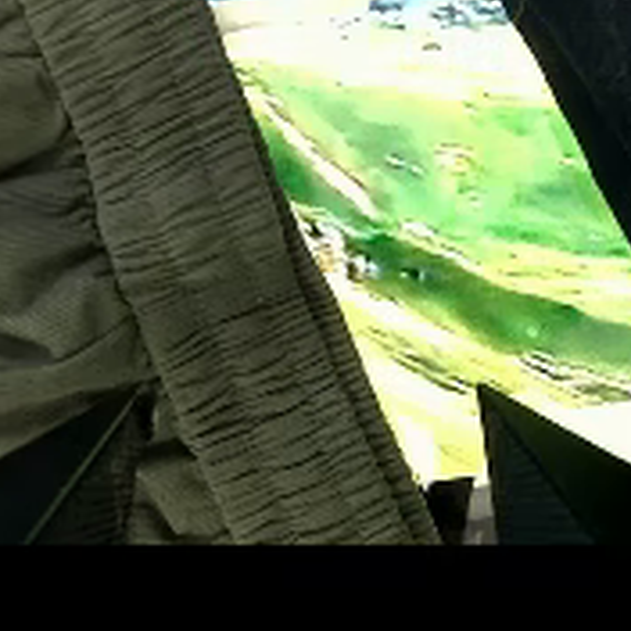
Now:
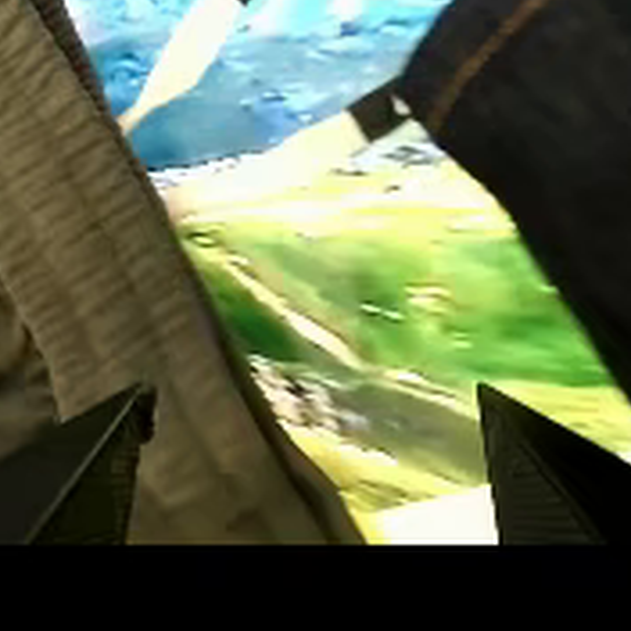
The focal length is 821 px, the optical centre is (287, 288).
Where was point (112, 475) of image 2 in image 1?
on the gripper
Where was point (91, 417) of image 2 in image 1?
on the gripper
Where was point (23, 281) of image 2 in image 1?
[71, 68]
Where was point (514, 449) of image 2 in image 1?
on the gripper
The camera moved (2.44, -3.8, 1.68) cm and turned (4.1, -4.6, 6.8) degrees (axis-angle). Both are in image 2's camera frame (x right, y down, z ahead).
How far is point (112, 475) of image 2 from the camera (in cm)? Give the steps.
In image 1: it moves with the camera, so can't triangulate
Depth: about 17.0 cm
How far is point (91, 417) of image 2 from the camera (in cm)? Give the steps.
In image 1: it moves with the camera, so can't triangulate
Depth: about 17.0 cm
